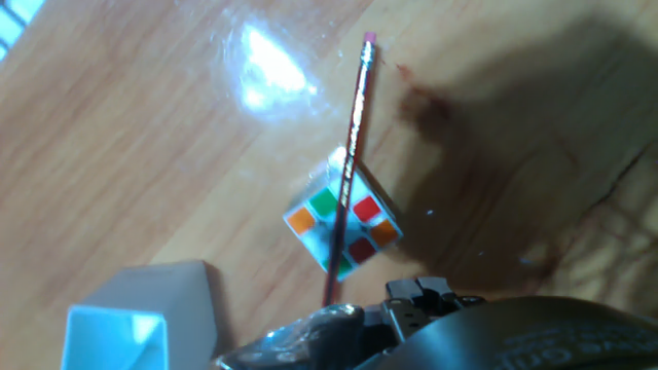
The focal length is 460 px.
What's the as-the-crow-flies distance from the surface at (312, 266) to the cube located at (362, 220)? I need it in inches.

About 3.3 in.

please estimate depth for the cube located at (362, 220)
I need it in inches.

About 11.5 in.

If I'm looking through this camera, how far away is the surface at (461, 133)? I need it in inches.

About 13.3 in.

Estimate, in the real 3D scene, the distance from the surface at (461, 133) to the surface at (482, 168). I need it in inches.

About 1.2 in.

What's the distance from my viewpoint to the surface at (312, 266)? I need it in inches.

About 14.1 in.

How far away from the viewer does the surface at (386, 179) sit? I need it in inches.

About 13.5 in.

What's the depth to the surface at (423, 261)? I need it in inches.

About 14.0 in.

